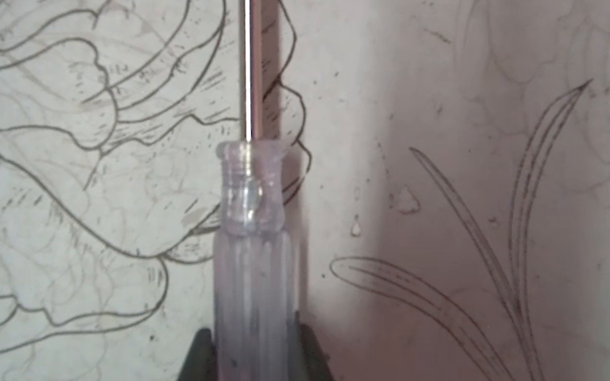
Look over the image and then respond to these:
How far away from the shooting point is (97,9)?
0.09 meters

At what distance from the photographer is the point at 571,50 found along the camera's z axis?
0.370ft

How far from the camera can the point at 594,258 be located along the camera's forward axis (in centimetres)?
12.0

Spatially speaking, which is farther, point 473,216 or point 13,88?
point 473,216

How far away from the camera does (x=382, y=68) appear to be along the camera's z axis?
0.11 m

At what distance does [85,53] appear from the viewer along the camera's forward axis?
0.09 meters

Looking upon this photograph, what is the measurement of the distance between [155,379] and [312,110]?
7.3 centimetres

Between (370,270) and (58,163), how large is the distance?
0.08 meters

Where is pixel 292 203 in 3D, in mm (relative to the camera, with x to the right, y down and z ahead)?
(-4, 2, 106)

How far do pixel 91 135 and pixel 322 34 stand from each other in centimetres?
6.2

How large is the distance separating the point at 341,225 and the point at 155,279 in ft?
0.16

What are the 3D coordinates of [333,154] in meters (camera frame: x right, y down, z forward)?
(0.007, -0.009, 0.107)

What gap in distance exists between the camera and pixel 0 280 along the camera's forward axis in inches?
3.86

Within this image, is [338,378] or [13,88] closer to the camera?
[13,88]

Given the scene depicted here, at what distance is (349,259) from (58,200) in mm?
73

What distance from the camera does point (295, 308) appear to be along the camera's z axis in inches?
4.32

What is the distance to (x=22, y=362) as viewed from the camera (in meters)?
0.10

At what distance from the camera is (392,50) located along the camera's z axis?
106mm

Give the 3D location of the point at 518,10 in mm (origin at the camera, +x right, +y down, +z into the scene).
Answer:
(54, -44, 109)
